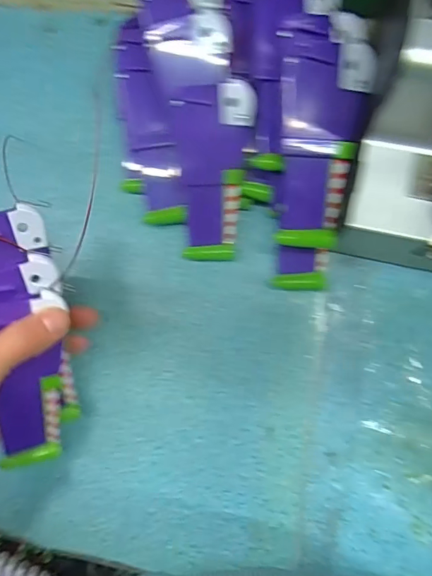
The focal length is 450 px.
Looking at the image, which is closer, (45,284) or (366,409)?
(45,284)

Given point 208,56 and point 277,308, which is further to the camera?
point 277,308

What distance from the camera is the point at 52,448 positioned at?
0.303m

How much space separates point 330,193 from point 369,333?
0.111 m

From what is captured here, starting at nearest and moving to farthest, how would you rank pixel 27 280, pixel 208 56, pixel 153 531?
pixel 27 280 → pixel 208 56 → pixel 153 531

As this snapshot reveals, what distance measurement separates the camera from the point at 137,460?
0.334 meters

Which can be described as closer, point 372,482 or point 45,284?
point 45,284

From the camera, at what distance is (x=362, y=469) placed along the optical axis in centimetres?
31.4

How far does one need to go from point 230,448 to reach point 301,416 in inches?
2.23

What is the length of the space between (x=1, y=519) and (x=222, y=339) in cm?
21.6

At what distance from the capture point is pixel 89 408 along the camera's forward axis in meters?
0.337

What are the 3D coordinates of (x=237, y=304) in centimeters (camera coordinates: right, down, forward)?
(1.6, 1.2, 33.6)

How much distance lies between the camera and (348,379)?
12.71 inches

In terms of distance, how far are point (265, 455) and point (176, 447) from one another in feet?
0.215

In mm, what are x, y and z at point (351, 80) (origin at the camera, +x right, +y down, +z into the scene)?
(80, -121, 262)

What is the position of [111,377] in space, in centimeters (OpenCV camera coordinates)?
(-7.9, 6.8, 33.9)

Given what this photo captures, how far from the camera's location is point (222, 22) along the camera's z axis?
292mm

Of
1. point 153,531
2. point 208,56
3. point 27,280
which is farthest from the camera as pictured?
point 153,531

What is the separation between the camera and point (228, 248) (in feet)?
1.081

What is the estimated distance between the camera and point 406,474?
31.2 centimetres

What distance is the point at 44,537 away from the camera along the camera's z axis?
335mm

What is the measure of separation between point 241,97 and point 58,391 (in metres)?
0.229

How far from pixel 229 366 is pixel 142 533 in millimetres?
136
